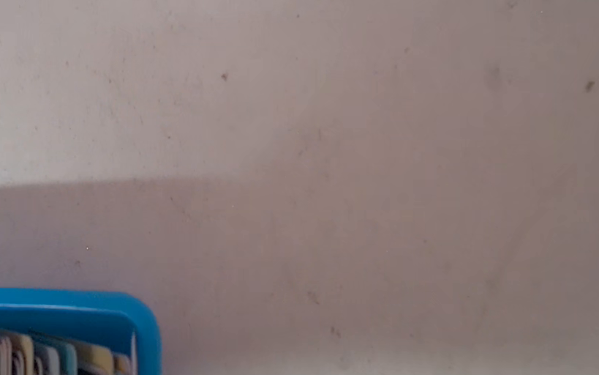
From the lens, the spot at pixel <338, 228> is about 169 mm away.
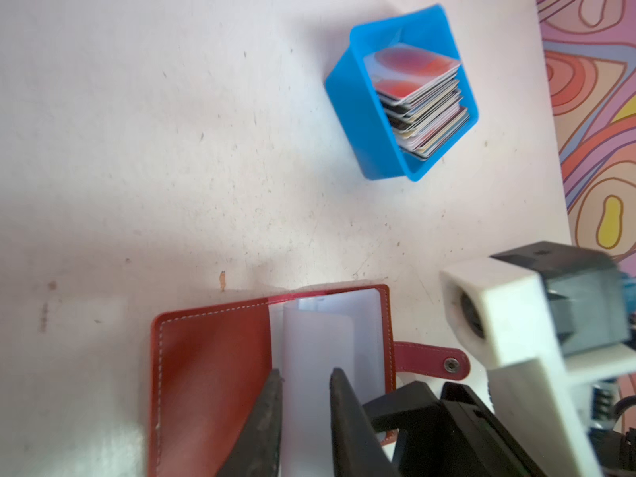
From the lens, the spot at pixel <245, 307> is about 137 mm away.
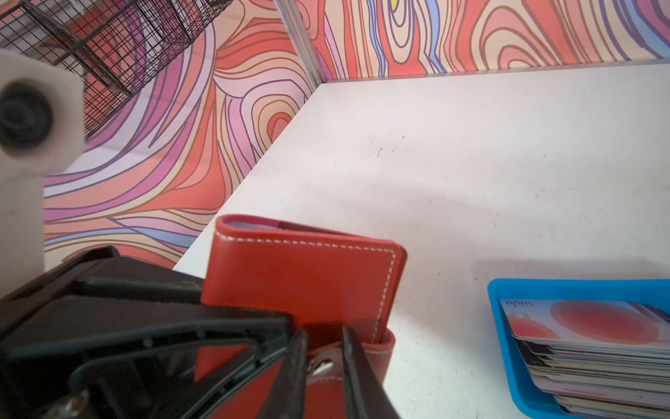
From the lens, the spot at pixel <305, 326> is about 94 mm away.
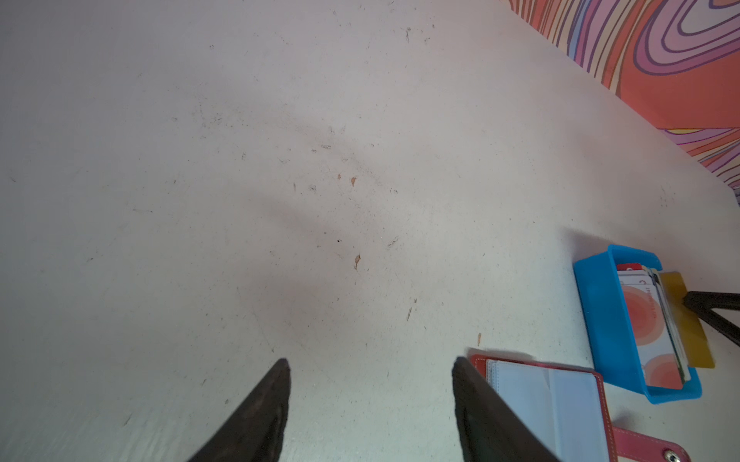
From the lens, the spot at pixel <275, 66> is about 222 mm away.
